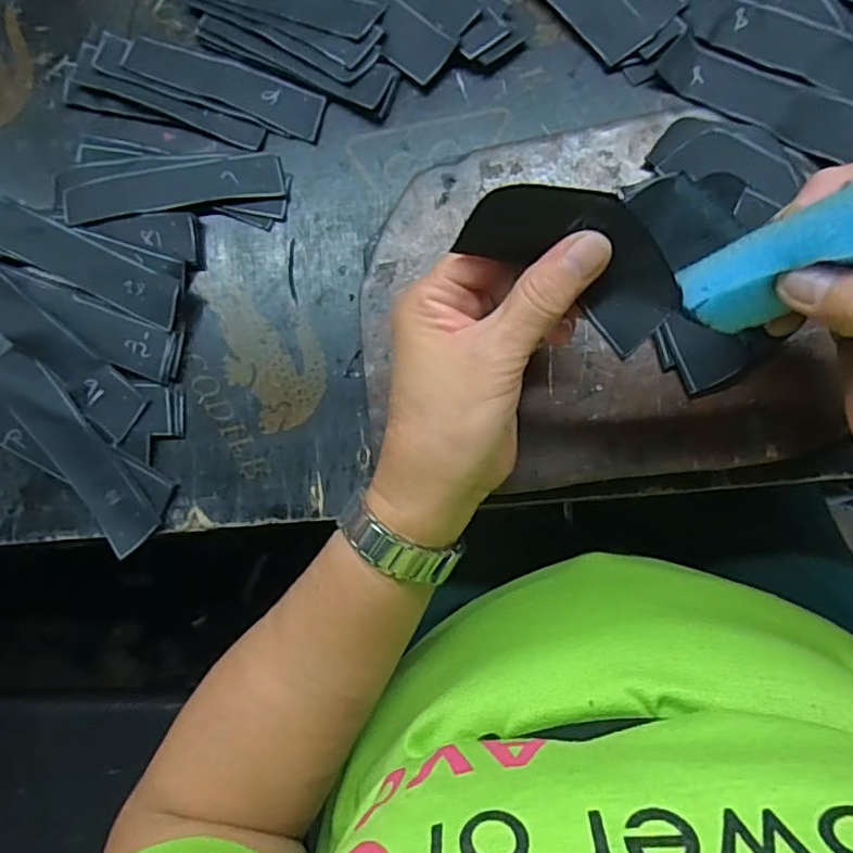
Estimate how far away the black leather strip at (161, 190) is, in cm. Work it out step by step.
Edges: (62, 202), (283, 172)
Real span ≈ 12.4 cm
Span in pixels = √((283 - 62)² + (202 - 172)²) = 223 px
Focal length ≈ 610 px
Depth = focal length × real span / span in pixels = 610 × 12.4 / 223 = 33.9 cm
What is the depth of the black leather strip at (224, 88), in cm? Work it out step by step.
Edges: (130, 46), (321, 122)
Real span ≈ 11.6 cm
Span in pixels = √((321 - 130)² + (122 - 46)²) = 206 px
Depth = focal length × real span / span in pixels = 610 × 11.6 / 206 = 34.3 cm
